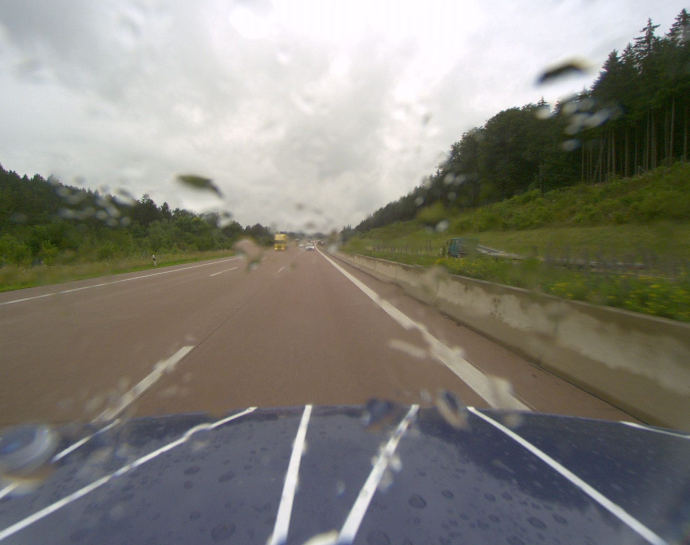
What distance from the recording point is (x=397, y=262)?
1192 cm

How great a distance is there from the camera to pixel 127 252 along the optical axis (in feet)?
144

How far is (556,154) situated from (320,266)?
68.2 meters

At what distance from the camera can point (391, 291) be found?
10682 mm

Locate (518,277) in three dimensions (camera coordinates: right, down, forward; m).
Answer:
(3.62, 0.07, 7.25)

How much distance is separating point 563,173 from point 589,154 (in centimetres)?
519

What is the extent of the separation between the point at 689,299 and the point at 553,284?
6.50 ft

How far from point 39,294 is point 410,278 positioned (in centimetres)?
1391

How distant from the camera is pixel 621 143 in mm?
63099

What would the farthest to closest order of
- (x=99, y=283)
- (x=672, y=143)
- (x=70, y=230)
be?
1. (x=672, y=143)
2. (x=70, y=230)
3. (x=99, y=283)

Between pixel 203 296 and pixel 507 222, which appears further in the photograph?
pixel 507 222

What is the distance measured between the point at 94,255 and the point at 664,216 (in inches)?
2443

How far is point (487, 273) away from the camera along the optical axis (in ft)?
24.7

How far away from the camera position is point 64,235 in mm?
34344

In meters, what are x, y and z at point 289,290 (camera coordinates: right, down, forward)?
(-2.10, 0.63, 11.40)

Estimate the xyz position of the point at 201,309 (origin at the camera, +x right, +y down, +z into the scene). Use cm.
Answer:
(-393, 100, 823)

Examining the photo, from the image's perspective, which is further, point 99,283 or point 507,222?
point 507,222

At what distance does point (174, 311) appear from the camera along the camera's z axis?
26.1 feet

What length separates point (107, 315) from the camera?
7.52 metres

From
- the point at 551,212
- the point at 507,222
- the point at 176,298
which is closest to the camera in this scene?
the point at 176,298

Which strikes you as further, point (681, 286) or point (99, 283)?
point (99, 283)

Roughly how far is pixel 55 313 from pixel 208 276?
9.06 metres

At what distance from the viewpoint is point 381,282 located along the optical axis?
41.5ft
